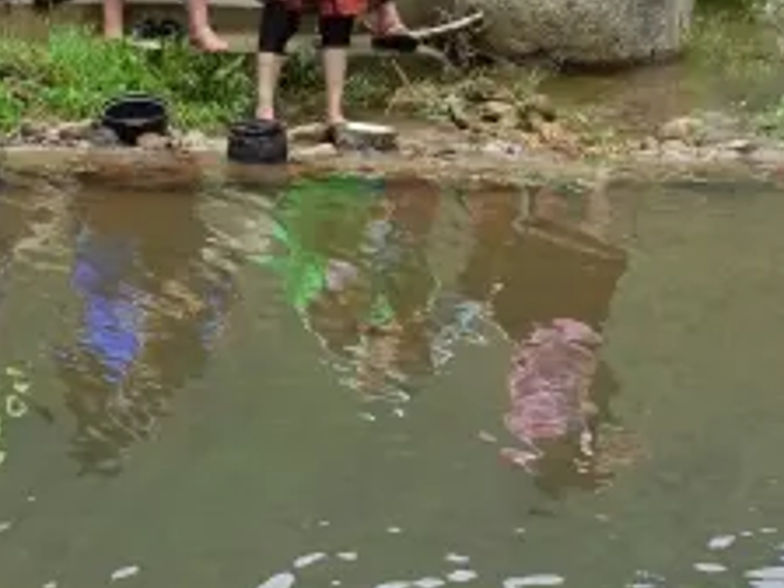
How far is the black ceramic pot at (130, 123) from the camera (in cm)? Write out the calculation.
Edges: (99, 120), (169, 120)
Real span ≈ 23.6 cm
Apparent span = 169 − 99 = 70 px
Focal length ≈ 2980 px
Depth = focal length × real span ÷ apparent span = 2980 × 23.6 ÷ 70 = 1004.7 cm
